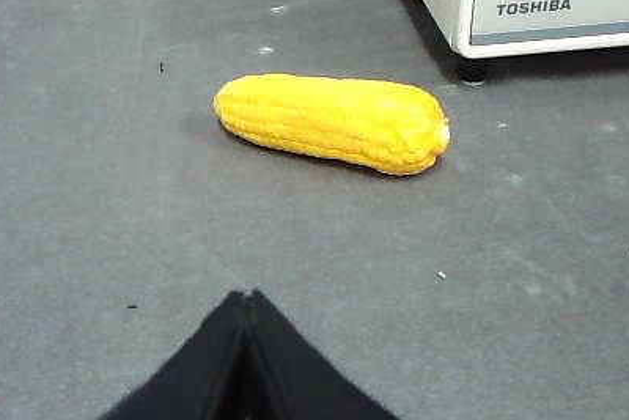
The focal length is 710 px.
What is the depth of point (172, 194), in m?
0.37
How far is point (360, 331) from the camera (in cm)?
28.1
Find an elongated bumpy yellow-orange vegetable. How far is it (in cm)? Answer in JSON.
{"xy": [332, 121], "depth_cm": 36.0}
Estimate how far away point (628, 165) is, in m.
0.36
